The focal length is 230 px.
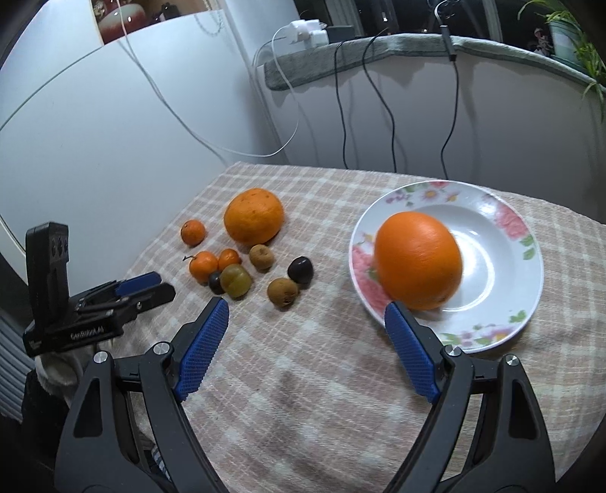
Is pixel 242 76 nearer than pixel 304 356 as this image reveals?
No

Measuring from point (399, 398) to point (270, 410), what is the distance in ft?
0.313

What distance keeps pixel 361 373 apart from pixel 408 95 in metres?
0.448

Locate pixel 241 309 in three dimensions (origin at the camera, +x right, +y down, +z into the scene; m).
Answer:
(-0.063, 0.070, 0.219)

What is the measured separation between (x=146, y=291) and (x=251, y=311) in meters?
0.102

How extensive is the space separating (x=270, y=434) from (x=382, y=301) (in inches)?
5.24

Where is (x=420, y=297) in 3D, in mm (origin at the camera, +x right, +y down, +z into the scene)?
(74, 38, 134)

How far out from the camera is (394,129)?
1.370 feet

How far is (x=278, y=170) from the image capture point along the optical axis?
0.402 meters

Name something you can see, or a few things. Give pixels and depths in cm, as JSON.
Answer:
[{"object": "floral plate", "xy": [503, 242], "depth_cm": 15.8}, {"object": "big orange", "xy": [253, 217], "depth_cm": 25.0}]

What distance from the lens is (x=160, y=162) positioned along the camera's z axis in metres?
0.366

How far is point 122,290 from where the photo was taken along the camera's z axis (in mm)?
198

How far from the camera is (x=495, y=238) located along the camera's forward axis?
0.166m

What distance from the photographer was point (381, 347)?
158mm

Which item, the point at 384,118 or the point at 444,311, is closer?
the point at 444,311

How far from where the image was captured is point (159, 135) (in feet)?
1.138

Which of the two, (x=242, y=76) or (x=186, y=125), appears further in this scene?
(x=242, y=76)

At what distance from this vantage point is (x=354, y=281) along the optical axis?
0.169m
